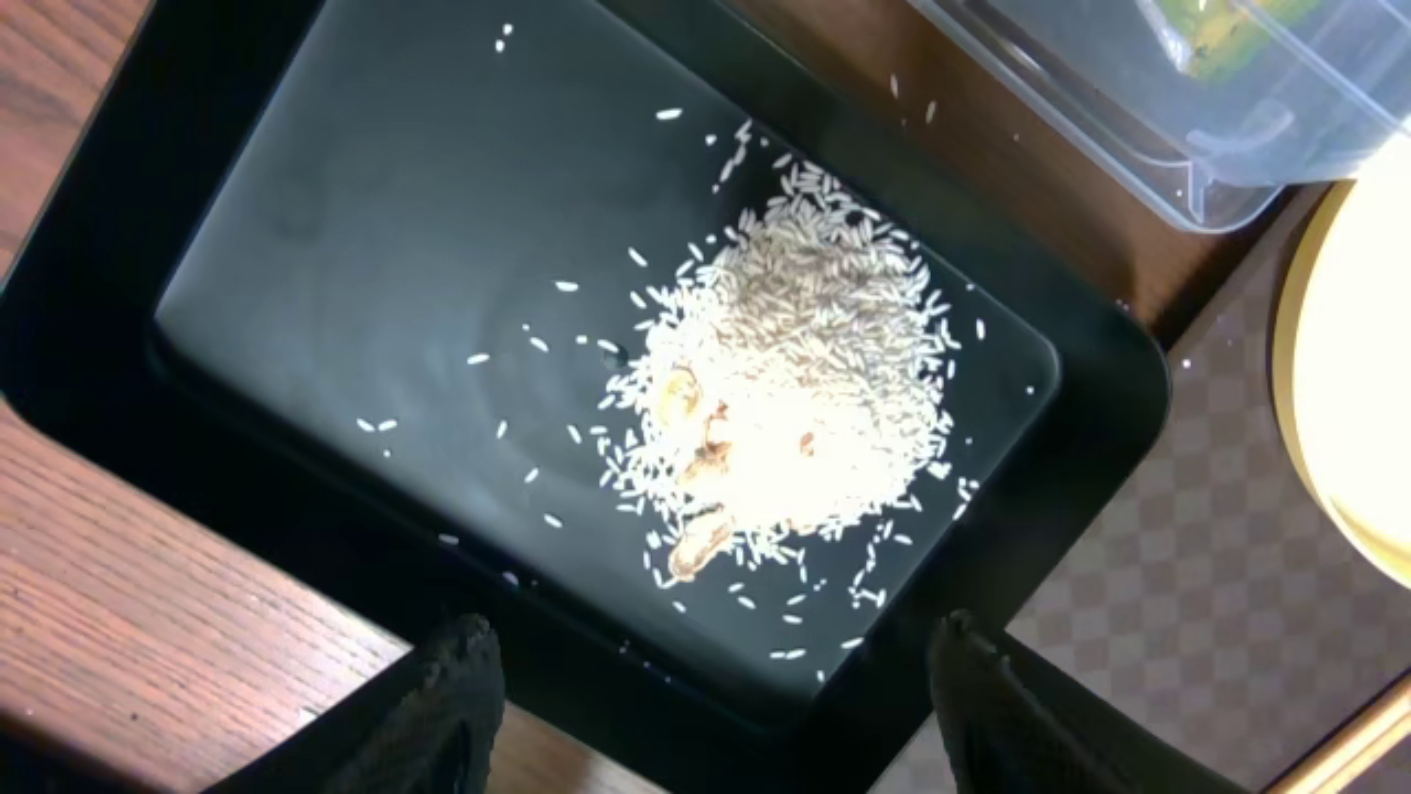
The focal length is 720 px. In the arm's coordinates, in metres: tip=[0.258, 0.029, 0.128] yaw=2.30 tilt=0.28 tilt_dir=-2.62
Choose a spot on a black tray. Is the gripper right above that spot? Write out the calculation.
Black tray: at (208, 400)
Spot straight below the gripper: (682, 431)
Gap right in the picture: about -0.148 m
Gap up in the picture: about 0.008 m
Picture right, in the arm's axes = (cos(yaw), sin(yaw)) = (cos(2.30), sin(2.30)) = (-0.666, 0.746)
Picture up, in the arm's axes = (-sin(yaw), cos(yaw)) = (-0.746, -0.666)
Move = gap right * picture right + gap up * picture up = -0.148 * (-0.666, 0.746) + 0.008 * (-0.746, -0.666) = (0.093, -0.116) m
New position = tip + move = (0.258, 0.029) + (0.093, -0.116) = (0.351, -0.087) m
Length of the move = sqrt(0.093^2 + (-0.116)^2) = 0.149 m
Lined up (within 0.02 m)? 0.149 >= 0.02, so no
